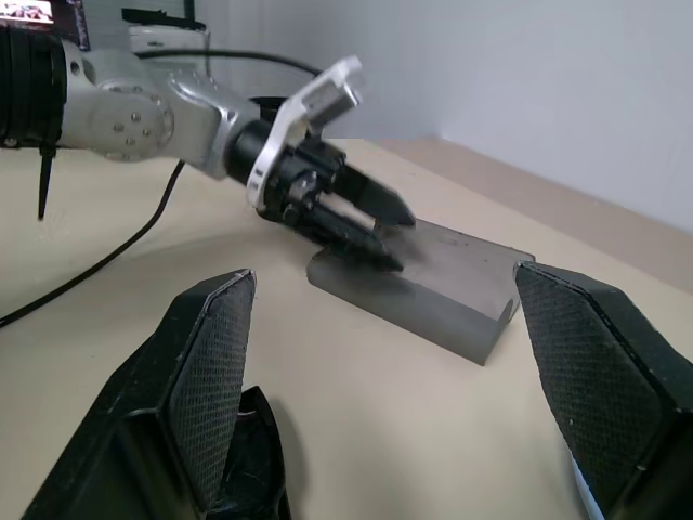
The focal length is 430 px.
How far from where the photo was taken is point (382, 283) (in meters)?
0.320

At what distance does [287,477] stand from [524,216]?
0.471 metres

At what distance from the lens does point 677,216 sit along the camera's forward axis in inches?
21.85

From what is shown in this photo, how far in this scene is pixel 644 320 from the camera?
68mm

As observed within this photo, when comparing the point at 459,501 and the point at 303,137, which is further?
the point at 303,137

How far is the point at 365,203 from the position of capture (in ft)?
1.113

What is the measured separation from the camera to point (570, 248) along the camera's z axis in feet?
1.570

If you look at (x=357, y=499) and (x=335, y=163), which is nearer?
(x=357, y=499)

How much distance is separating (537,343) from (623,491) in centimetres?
3.2

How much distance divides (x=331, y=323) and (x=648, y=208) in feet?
1.709

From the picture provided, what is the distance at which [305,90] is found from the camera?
290 mm

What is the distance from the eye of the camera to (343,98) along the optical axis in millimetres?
282

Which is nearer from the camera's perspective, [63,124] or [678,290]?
[63,124]

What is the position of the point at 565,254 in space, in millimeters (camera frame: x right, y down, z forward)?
(247, -7, 464)

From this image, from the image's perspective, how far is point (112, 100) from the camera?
0.823 ft

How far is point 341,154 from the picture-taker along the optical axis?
315 mm

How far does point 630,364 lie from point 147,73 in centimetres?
29.6

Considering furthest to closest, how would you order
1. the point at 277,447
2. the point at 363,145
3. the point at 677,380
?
the point at 363,145 > the point at 277,447 > the point at 677,380

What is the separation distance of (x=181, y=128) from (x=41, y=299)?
0.526 ft

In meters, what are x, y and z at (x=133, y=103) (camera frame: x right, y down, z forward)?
(-0.127, -0.096, 0.258)

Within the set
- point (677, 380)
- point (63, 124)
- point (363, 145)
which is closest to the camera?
point (677, 380)

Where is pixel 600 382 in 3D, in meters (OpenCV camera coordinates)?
(0.042, 0.020, 0.068)

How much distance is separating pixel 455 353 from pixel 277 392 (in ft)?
0.412
